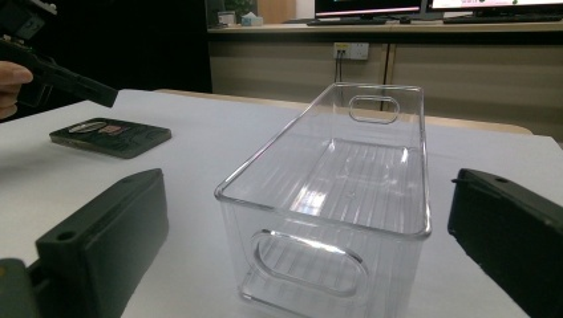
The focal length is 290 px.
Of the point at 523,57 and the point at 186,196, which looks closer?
the point at 186,196

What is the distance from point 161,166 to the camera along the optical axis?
13.00 inches

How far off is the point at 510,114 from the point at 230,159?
146.1cm

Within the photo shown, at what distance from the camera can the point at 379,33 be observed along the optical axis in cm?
103.8

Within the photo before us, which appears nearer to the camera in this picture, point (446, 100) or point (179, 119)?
point (179, 119)

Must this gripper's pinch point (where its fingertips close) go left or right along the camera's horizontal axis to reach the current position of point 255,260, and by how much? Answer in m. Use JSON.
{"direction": "left", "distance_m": 0.022}

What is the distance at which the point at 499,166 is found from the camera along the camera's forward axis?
297 millimetres

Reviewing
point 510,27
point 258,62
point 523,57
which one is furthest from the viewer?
point 258,62

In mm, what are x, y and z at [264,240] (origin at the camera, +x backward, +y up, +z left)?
(-166, -47, 9)

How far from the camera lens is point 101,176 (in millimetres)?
313

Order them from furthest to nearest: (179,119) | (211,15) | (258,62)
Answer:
(211,15), (258,62), (179,119)

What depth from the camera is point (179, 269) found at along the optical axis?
0.195 metres

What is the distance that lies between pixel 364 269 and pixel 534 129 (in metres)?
1.598

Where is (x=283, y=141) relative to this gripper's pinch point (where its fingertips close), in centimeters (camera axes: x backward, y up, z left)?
(-10.9, 2.0, 0.7)

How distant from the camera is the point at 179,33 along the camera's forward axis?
1.372 meters

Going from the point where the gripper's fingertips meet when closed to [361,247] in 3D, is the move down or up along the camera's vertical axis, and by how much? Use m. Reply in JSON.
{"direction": "down", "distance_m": 0.032}

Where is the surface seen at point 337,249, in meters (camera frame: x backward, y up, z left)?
(-0.126, -0.040, -0.025)

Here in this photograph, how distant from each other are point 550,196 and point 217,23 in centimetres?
213.8

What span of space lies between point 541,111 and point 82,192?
164.4cm

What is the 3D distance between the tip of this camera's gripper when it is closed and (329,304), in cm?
8.5

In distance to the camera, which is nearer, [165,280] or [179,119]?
[165,280]

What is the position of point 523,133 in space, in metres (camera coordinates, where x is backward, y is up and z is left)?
(-0.434, 0.038, -0.368)

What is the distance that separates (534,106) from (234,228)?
1.584 m

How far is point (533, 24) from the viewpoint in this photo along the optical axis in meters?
1.061

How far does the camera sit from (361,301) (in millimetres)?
140

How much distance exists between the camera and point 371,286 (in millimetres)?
133

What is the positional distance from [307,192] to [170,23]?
139.0cm
